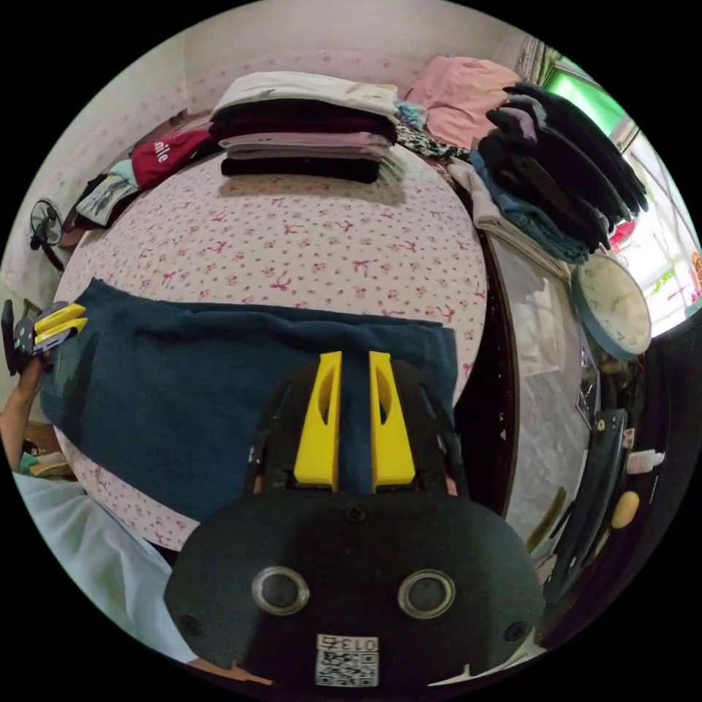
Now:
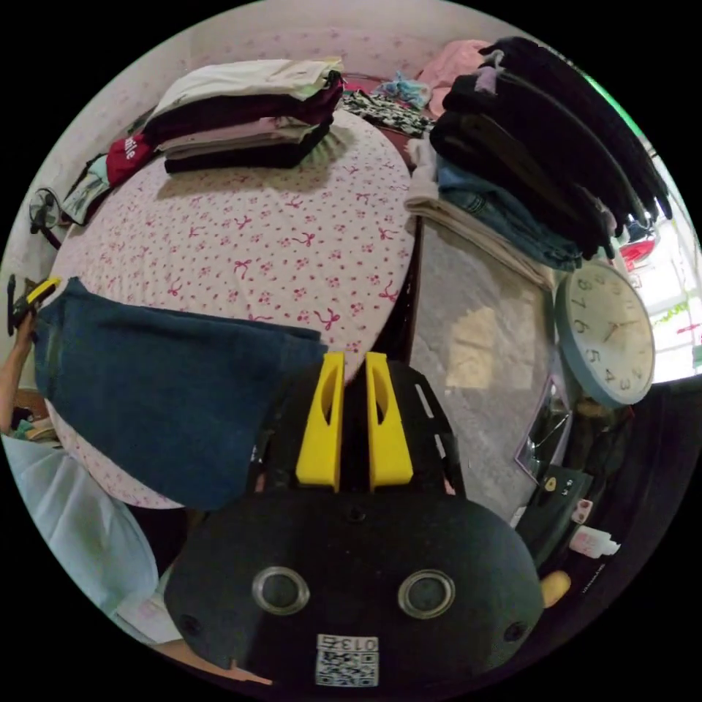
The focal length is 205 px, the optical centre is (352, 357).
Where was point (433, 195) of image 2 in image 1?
[498, 215]
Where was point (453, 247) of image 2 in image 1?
[510, 253]
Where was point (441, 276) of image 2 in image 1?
[510, 276]
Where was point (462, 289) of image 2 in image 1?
[523, 285]
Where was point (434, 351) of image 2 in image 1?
[522, 329]
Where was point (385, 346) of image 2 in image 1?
[488, 330]
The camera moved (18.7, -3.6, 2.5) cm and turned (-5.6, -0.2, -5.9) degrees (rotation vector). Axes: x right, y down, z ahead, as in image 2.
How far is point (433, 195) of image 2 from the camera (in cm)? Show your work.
In image 1: (498, 215)
Lens distortion: too large to triangulate
Estimated depth ≈ 22.1 cm
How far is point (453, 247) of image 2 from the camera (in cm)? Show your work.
In image 1: (510, 253)
Lens distortion: too large to triangulate
Estimated depth ≈ 26.2 cm
